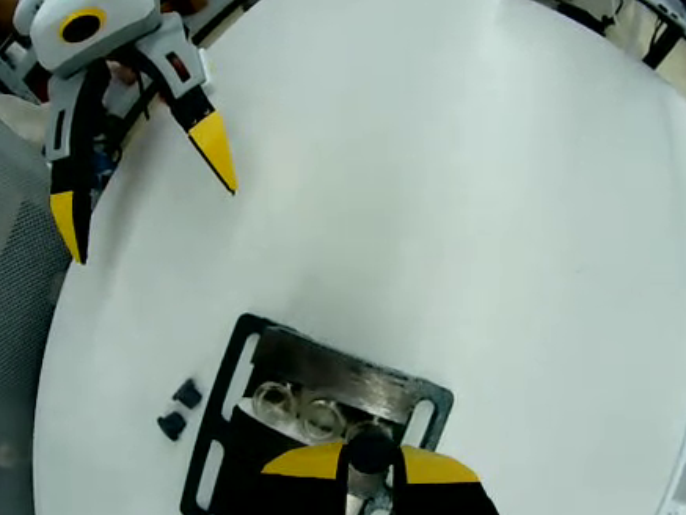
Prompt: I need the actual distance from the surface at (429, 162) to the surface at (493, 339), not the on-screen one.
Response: That's roughly 12.8 cm.

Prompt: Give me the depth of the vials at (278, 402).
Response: That's 13.9 cm.

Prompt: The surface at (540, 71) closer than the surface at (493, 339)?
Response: No

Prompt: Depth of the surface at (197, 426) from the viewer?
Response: Its depth is about 17.9 cm.

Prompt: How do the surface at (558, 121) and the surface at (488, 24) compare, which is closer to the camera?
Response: The surface at (558, 121), by the look of it.

